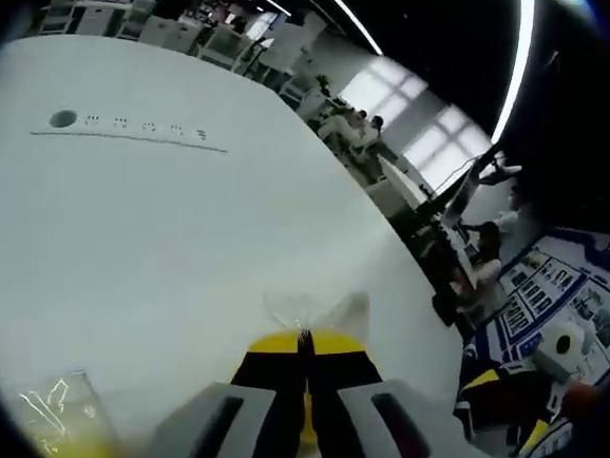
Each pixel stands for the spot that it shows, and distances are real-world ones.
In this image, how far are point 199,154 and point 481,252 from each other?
179.9 cm

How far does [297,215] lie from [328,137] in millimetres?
3667

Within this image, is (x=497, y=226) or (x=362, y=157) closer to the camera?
(x=497, y=226)

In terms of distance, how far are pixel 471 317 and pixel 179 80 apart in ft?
6.524

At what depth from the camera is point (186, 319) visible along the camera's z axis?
133mm

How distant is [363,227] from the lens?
0.452 meters

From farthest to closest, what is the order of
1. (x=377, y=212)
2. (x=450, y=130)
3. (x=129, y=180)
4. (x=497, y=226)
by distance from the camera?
(x=450, y=130) > (x=497, y=226) > (x=377, y=212) > (x=129, y=180)

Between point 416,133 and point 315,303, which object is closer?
point 315,303

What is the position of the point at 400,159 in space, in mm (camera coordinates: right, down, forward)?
(1945, -1399, 4112)

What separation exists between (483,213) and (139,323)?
479.6 cm

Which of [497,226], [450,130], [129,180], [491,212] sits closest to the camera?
[129,180]

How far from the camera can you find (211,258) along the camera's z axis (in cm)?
18.1

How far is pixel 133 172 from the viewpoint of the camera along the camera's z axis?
0.554 feet

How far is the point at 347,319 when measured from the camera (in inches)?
9.38

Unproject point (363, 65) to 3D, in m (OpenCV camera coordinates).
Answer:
(1.424, -3.938, 4.234)

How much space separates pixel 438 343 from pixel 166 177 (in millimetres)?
523

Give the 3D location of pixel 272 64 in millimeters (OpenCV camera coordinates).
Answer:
(-450, -2285, 2489)

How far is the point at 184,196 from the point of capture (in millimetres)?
199

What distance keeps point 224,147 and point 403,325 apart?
39.3cm

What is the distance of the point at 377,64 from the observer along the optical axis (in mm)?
4068

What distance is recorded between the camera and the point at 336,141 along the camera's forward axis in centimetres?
361.3

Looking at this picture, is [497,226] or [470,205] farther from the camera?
[470,205]

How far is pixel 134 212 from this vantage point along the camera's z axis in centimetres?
15.0
